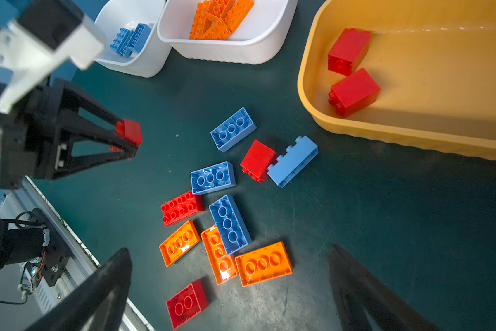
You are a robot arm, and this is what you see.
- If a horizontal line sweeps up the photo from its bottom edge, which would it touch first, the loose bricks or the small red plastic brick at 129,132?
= the loose bricks
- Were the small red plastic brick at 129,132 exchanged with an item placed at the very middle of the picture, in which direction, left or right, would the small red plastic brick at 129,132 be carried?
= right
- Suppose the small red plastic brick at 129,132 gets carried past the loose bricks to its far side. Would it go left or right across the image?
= right
